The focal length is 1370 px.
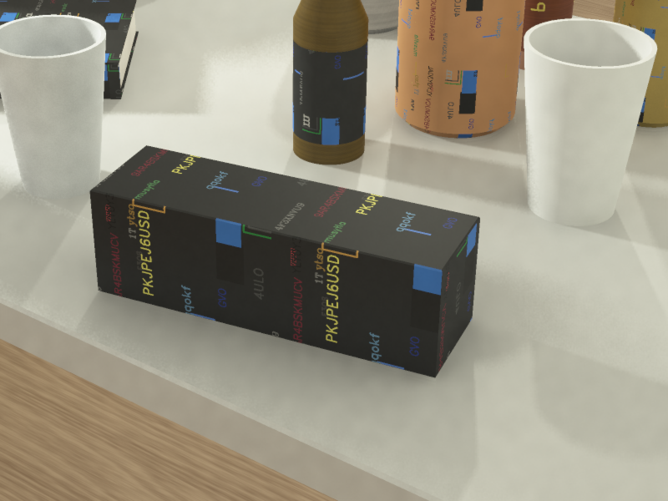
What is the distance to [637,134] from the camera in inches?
37.97

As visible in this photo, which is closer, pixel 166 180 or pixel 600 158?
pixel 166 180

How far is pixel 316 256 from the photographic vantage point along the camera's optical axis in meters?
0.703

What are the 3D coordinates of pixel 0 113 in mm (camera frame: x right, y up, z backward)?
(-238, 98, -978)

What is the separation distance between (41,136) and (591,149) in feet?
1.098

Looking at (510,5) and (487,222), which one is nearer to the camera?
(487,222)

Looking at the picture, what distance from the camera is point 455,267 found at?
699 mm

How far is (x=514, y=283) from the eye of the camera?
79.2cm

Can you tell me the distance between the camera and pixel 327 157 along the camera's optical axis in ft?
2.998

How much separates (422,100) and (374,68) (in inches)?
4.93

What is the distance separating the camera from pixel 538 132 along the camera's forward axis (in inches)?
32.61

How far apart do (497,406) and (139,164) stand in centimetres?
24.3

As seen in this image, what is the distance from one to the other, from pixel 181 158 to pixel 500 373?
218 mm

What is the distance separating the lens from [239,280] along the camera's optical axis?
28.81 inches

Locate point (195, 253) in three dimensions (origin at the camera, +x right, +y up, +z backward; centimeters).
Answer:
(-7.4, -0.2, -73.5)

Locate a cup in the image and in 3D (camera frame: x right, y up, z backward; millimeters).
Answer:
(54, 101), at (-169, 90, -828)

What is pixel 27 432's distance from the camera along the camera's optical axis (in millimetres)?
2014
